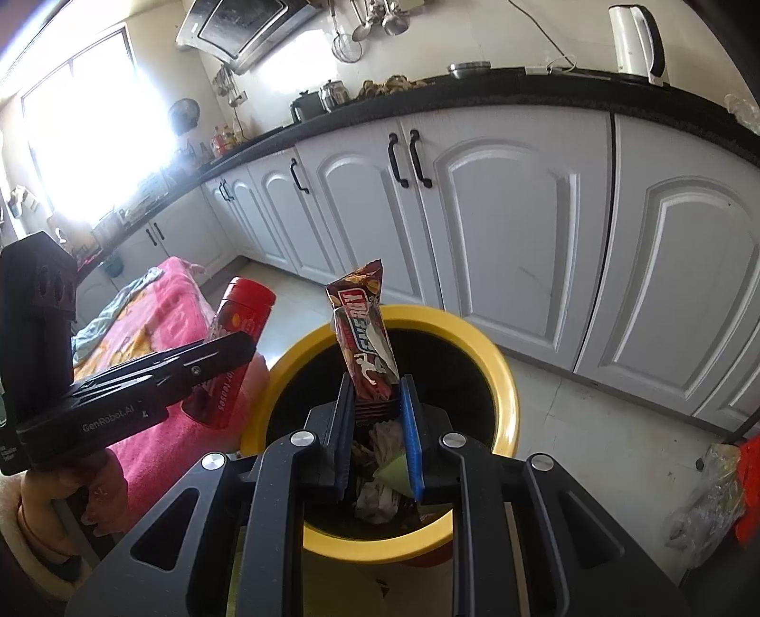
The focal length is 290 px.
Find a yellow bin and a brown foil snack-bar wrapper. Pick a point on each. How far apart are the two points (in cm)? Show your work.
Yellow bin: at (426, 335), depth ≈ 32.4 cm
Brown foil snack-bar wrapper: at (355, 294), depth ≈ 14.2 cm
Gap in the image plane ≈ 7.4 cm
Depth gap = 32.4 - 14.2 = 18.2 cm
Distance = √(gap in the image plane² + depth gap²) = √(7.4² + 18.2²) = 19.6 cm
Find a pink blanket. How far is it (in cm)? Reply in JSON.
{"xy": [170, 313], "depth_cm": 42.9}
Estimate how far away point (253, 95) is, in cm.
144.7
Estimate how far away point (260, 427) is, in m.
0.273
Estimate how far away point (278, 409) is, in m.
0.305
